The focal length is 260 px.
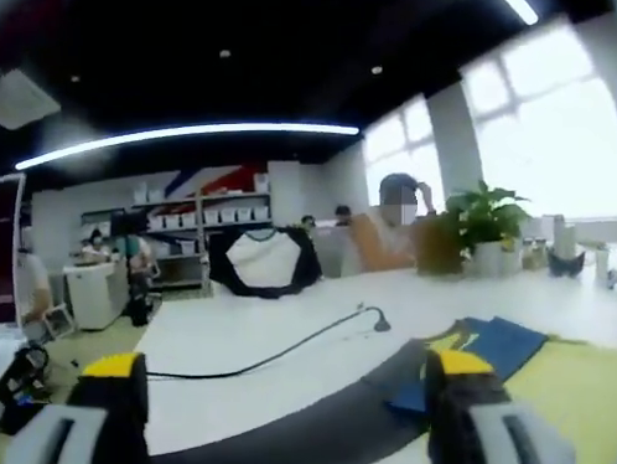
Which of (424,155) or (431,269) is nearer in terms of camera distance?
(431,269)

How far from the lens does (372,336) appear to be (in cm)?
49.2

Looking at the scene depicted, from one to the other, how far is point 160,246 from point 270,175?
268.0 centimetres

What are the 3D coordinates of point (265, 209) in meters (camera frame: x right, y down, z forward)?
(-0.852, -0.462, 5.122)

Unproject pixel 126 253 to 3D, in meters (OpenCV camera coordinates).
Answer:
(-2.471, 0.281, 2.901)

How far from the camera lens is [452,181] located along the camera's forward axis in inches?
106.16

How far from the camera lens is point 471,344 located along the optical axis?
364 mm

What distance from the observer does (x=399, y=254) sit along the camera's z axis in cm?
126.7

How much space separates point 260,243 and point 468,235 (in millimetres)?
882

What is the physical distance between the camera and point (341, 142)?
16.672 ft

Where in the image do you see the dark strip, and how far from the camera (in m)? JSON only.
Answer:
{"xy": [294, 437], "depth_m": 0.222}

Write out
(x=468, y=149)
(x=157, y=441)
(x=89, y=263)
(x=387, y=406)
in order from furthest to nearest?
(x=89, y=263) → (x=468, y=149) → (x=387, y=406) → (x=157, y=441)

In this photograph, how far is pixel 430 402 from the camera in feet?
0.267

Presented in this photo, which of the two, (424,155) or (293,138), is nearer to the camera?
(424,155)

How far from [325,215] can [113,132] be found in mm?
4338

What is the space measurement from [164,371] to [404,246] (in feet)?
4.018

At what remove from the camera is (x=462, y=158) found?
250.0cm

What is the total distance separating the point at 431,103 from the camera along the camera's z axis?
9.042ft
